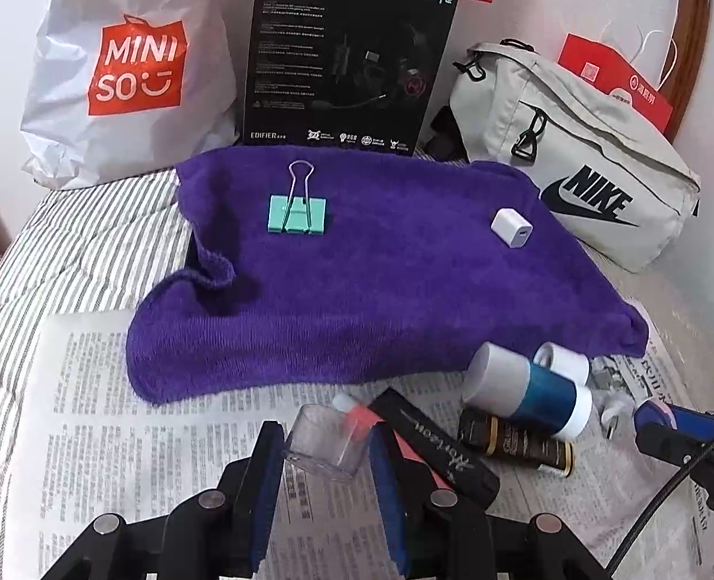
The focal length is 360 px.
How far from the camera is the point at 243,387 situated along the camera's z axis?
0.543ft

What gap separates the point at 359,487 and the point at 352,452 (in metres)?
0.058

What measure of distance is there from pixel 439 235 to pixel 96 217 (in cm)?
30.3

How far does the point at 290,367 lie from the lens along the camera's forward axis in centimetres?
16.5

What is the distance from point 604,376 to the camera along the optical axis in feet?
0.760

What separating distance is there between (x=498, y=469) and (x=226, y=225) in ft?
0.756

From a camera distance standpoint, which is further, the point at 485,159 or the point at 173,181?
the point at 485,159

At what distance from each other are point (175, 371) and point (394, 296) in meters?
0.142

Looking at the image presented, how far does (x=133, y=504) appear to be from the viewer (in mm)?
111

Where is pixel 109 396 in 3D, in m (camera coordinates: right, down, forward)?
(-0.128, 0.051, 0.144)

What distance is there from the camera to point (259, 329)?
15.3 centimetres

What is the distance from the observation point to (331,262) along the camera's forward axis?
24.4 cm

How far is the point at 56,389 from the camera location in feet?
0.443

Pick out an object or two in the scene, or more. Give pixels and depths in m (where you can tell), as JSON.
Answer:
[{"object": "black carton", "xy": [349, 57], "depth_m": 0.325}, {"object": "clear plastic cap", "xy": [326, 449]}, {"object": "newspaper", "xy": [159, 489], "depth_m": 0.120}, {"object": "white shopping bag", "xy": [124, 75], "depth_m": 0.210}, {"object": "grey waist bag", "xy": [580, 173], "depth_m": 0.343}, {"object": "teal binder clip", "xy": [297, 214], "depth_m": 0.258}]

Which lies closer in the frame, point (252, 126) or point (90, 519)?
point (90, 519)

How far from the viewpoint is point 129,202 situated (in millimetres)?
270

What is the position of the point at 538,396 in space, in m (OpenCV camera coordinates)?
(0.099, 0.053, 0.166)

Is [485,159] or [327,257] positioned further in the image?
[485,159]
